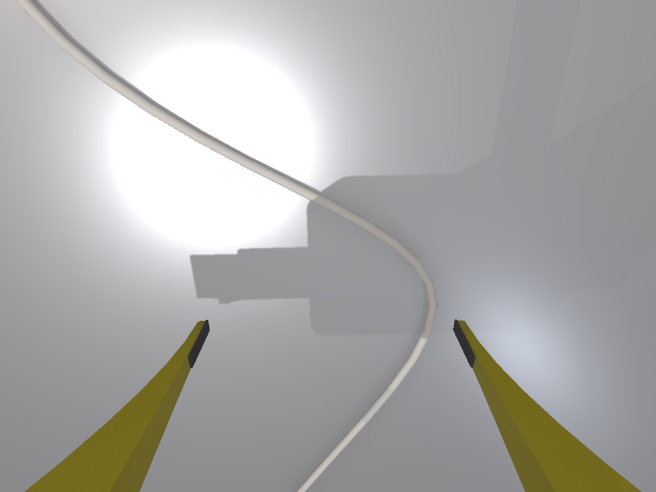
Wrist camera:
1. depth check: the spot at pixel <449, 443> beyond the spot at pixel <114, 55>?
Yep.
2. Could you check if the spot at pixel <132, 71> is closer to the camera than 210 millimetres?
Yep.
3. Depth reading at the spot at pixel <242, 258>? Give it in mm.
165 millimetres from the camera.
